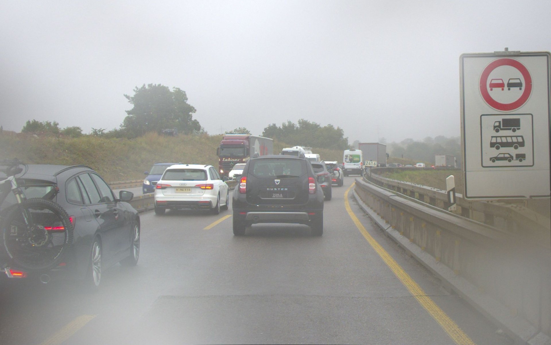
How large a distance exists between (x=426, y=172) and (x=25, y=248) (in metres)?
6.24

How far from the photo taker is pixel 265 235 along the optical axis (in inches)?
736

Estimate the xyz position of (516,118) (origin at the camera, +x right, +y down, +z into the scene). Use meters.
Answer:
(3.30, -0.68, 13.38)

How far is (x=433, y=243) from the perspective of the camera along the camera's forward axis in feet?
44.3

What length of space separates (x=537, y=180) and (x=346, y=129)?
8.77 feet

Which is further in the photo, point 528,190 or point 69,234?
point 528,190

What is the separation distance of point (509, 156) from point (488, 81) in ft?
3.45

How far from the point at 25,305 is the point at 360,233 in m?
5.68

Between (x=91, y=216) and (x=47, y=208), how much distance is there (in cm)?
44

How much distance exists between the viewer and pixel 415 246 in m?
13.6

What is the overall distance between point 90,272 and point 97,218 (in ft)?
1.87

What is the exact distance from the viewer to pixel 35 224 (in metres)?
9.28

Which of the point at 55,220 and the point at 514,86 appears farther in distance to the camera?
the point at 514,86

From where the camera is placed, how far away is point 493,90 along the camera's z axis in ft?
44.0

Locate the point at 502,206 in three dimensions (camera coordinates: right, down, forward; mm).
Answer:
(3119, 513, 13408)

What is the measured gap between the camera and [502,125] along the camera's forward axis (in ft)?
43.9

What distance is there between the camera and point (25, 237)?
9.29 metres

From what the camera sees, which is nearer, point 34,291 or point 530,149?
point 34,291

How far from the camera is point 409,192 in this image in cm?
1365

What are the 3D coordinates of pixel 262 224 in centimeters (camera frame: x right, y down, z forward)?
(-21, 106, 1904)

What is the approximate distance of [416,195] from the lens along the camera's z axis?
44.8ft
